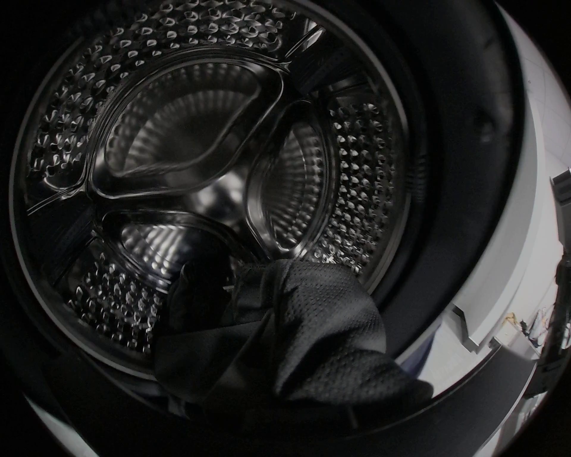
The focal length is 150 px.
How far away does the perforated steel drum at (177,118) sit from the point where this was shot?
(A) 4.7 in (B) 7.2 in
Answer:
B
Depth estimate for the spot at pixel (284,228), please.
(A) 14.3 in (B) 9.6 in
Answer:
A
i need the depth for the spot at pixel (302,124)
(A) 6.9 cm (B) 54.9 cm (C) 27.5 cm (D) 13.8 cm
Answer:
C
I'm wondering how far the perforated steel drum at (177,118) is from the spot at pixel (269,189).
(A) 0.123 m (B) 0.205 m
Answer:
B
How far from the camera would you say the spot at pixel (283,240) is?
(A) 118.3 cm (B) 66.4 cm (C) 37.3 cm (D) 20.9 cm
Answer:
C
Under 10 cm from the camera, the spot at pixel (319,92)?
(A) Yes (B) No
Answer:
B
